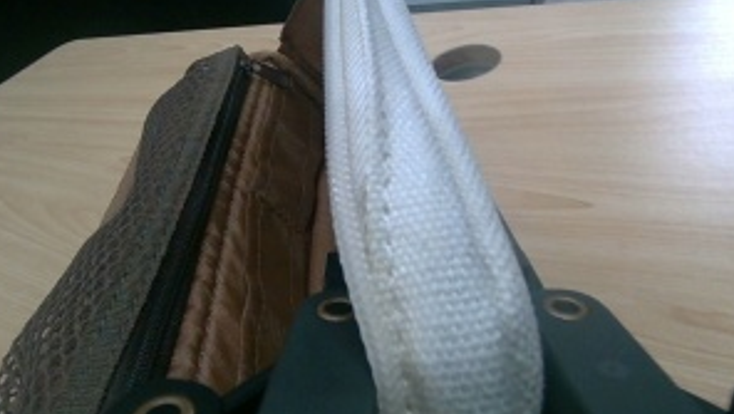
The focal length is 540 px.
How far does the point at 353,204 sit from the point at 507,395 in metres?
0.031

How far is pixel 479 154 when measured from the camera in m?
0.290

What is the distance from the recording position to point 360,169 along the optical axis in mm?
74

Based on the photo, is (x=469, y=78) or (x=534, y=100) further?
(x=469, y=78)

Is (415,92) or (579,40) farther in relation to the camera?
(579,40)

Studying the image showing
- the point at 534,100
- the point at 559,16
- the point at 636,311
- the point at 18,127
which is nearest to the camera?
the point at 636,311

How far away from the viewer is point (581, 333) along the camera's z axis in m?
0.070

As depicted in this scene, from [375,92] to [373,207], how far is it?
0.019 metres

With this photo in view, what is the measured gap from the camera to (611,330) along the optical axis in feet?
0.232

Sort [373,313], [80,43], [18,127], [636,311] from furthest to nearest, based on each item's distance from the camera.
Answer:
[80,43] > [18,127] > [636,311] > [373,313]

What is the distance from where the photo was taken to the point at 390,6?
9.0 cm

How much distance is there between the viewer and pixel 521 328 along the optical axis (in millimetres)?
67

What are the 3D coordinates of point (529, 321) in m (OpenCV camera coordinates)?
(0.021, 0.014, 0.068)

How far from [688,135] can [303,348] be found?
25.8cm

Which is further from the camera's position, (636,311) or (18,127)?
(18,127)

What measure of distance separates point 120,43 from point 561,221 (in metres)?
0.562

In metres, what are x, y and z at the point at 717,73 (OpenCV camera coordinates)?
(0.192, -0.073, 0.288)

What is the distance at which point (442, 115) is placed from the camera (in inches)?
3.18

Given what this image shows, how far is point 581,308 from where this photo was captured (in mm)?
76

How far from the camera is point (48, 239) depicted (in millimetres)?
345

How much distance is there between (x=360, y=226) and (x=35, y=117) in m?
0.547

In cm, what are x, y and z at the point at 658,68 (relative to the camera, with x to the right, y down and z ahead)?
(16.9, -8.0, 30.6)

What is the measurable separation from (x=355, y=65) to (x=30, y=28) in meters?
1.055
